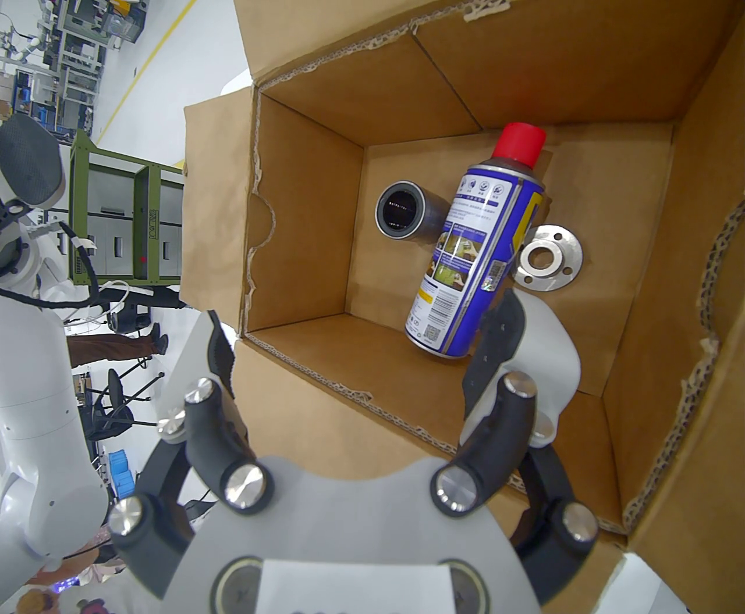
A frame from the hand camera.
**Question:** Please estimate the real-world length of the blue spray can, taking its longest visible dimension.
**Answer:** I'd guess 19.8 cm.

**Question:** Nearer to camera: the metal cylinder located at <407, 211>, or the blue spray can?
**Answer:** That's the blue spray can.

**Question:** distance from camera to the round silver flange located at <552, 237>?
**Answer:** That's 22.8 cm.

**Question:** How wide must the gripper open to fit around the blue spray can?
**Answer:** About 6.2 cm, judging by the image.

